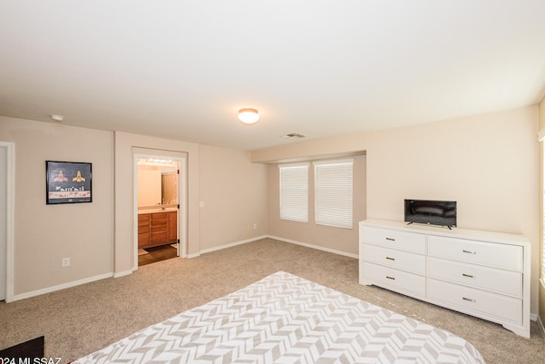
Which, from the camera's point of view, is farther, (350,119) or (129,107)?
(350,119)

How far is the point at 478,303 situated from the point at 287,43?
10.9 feet

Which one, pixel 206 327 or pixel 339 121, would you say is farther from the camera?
pixel 339 121

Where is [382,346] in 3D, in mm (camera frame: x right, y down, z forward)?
(695, 1040, 1453)

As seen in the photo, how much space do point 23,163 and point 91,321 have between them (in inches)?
93.1

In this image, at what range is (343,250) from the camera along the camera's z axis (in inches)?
198

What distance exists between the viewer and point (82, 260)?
363 centimetres

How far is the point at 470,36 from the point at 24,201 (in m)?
5.10

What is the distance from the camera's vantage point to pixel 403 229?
3.15 m

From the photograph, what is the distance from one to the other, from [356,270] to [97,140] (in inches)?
193

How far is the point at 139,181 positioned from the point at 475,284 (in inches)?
285

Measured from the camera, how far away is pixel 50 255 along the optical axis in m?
3.37

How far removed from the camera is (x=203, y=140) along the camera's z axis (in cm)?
466

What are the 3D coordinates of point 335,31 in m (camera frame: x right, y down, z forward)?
(0.37, -0.90, 1.40)

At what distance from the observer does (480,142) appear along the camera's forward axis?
9.76 ft

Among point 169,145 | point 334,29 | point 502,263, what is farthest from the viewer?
point 169,145

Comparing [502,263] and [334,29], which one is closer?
[334,29]

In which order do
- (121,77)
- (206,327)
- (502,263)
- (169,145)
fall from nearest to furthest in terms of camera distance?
1. (206,327)
2. (121,77)
3. (502,263)
4. (169,145)

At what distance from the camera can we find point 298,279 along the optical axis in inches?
101

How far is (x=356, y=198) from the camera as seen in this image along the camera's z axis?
4834 mm

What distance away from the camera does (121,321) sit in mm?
2577

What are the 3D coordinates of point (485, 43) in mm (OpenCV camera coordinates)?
(1375, -893, 1514)

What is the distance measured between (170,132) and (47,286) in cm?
288
